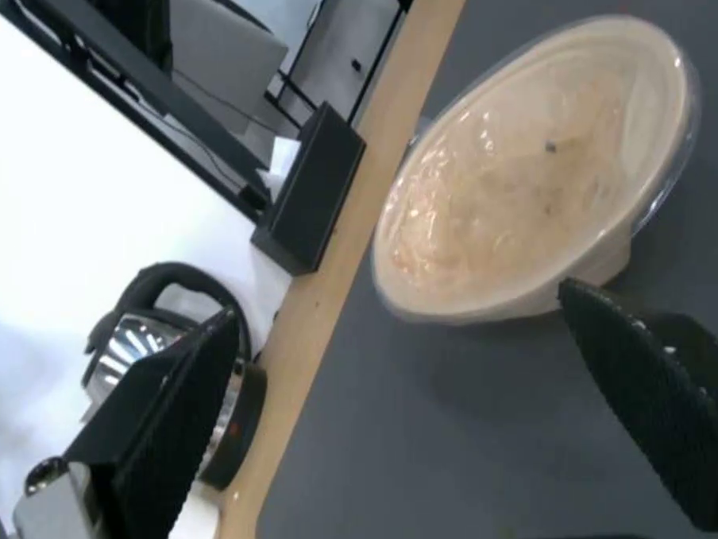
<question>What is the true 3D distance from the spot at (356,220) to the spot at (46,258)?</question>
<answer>45.8 cm</answer>
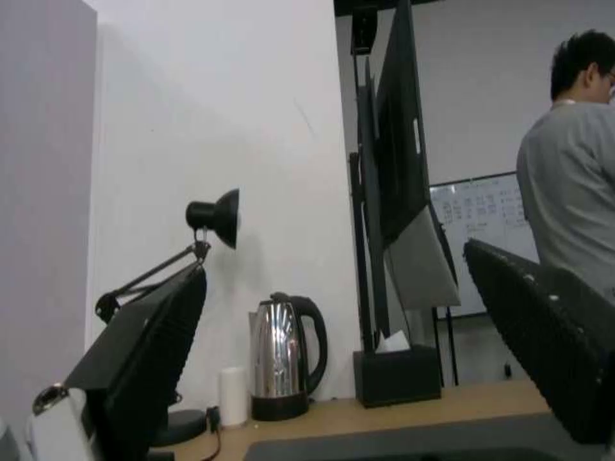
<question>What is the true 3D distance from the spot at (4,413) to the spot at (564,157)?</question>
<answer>183.9 cm</answer>
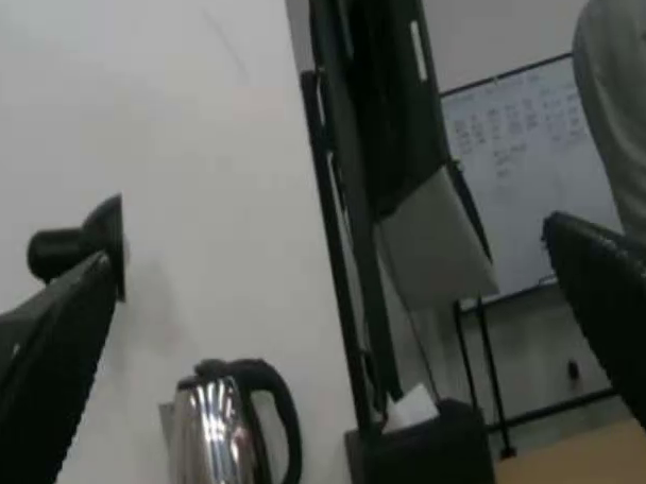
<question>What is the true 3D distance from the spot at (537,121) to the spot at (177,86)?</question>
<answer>240.2 cm</answer>
